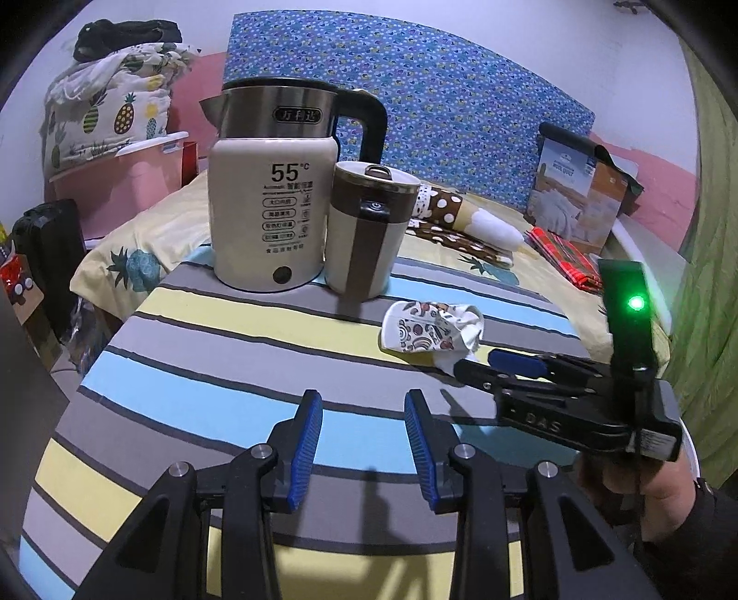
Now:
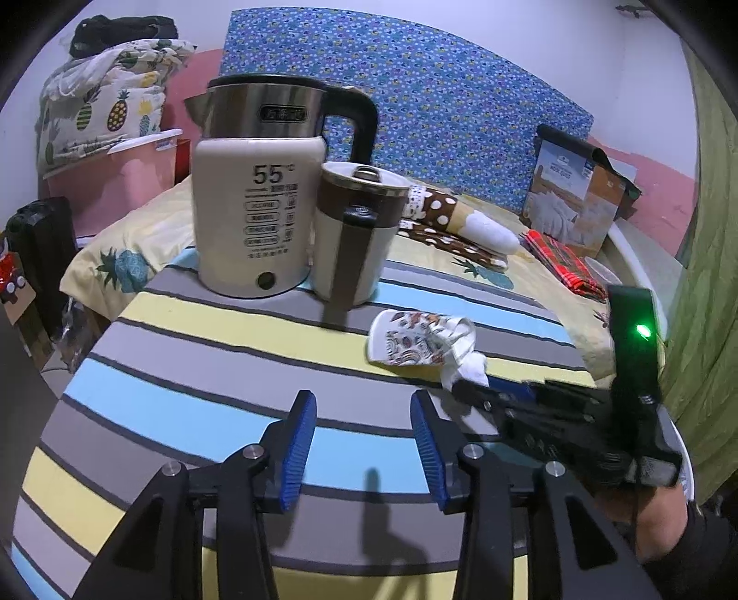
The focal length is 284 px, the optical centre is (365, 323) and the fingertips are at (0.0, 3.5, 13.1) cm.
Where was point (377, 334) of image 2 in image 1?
[389, 323]
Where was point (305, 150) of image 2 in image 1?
[319, 150]
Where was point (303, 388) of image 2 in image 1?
[310, 387]
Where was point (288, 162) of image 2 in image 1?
[303, 161]
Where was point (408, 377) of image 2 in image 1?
[418, 365]
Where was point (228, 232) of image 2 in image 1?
[245, 228]
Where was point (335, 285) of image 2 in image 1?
[349, 279]
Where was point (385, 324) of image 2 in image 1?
[398, 313]
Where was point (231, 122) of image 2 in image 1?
[247, 122]
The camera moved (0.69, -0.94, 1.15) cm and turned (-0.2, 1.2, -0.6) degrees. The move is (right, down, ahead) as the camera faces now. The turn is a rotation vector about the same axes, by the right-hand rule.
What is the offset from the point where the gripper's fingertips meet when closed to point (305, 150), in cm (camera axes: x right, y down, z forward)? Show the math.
In image 1: (319, 150)
Lens distortion: too large to triangulate
Depth ≈ 20.9 cm
Right of the camera ≈ -5.2 cm
Down from the camera ≈ -14.9 cm
Offset = (right, down, depth) - fingertips = (-5.2, -14.9, 20.9) - (0.0, 3.5, 13.1) = (-5.2, -18.4, 7.8) cm
If I closed now, would that point be between the fingertips? no
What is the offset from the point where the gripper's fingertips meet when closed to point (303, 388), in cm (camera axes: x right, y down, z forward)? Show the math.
In image 1: (310, 387)
Lens distortion: too large to triangulate
Depth ≈ 21.1 cm
Right of the camera ≈ -4.8 cm
Down from the camera ≈ 5.0 cm
Offset = (right, down, depth) - fingertips = (-4.8, 5.0, 21.1) - (0.0, 3.5, 13.1) = (-4.8, 1.5, 8.0) cm
If I closed now, would that point be between the fingertips? no
